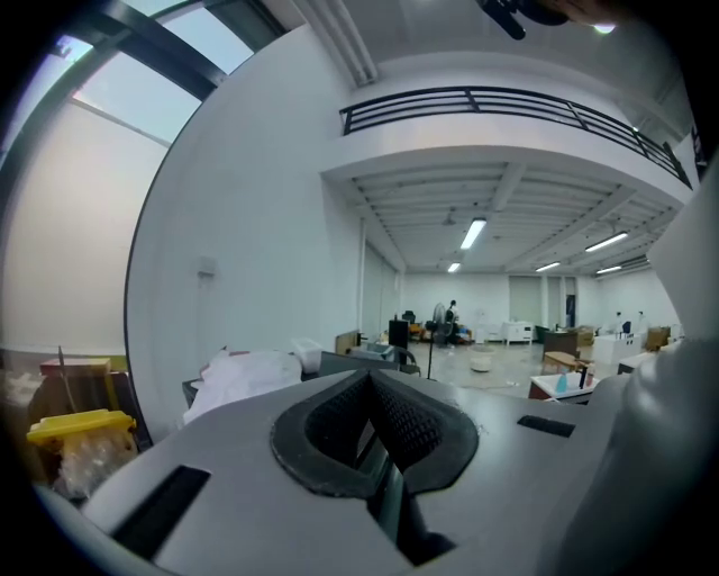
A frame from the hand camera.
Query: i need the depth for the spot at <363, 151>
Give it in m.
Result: Roughly 1.385 metres.
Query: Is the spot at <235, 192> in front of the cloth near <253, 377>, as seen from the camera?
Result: no
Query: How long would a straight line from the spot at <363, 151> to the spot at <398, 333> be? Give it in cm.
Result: It's about 305.5 centimetres.
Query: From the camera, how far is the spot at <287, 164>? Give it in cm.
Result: 113.7 centimetres, roughly.
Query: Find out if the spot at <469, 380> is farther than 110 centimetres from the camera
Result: yes
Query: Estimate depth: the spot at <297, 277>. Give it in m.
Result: The depth is 1.348 metres.
